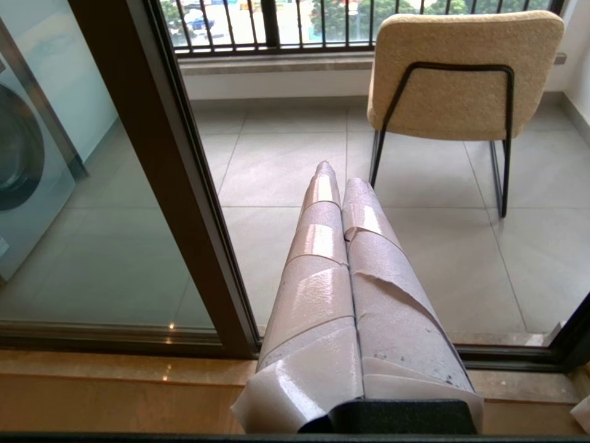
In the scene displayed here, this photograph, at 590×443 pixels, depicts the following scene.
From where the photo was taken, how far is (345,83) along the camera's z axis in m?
2.255

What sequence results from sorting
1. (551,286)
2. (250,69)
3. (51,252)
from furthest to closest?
(250,69)
(551,286)
(51,252)

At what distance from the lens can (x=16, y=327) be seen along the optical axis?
131.7 centimetres

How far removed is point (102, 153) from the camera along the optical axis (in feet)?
2.439

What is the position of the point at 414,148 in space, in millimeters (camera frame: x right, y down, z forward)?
(597, -361, 1991)

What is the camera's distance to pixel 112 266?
1011 mm

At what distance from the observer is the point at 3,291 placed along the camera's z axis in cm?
117.3

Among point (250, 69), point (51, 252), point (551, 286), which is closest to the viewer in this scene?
point (51, 252)

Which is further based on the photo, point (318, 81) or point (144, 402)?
point (318, 81)

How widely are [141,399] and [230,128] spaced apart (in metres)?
1.479

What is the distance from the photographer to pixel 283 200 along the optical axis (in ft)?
5.940

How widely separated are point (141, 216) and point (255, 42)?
167.5 cm

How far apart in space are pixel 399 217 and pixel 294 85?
3.469ft

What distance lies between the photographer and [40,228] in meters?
0.932

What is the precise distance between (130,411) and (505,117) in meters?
1.514

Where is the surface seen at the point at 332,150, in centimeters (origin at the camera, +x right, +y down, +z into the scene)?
(18.9, -35.5, 203.0)

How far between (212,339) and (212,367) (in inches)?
3.89

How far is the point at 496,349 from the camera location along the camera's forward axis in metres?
1.192

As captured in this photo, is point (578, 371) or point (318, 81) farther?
point (318, 81)

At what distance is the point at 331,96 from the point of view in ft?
7.600

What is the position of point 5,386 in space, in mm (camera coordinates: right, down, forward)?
(-917, 521, 1275)

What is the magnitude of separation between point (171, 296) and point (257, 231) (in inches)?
25.99

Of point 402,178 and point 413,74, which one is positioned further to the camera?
point 402,178
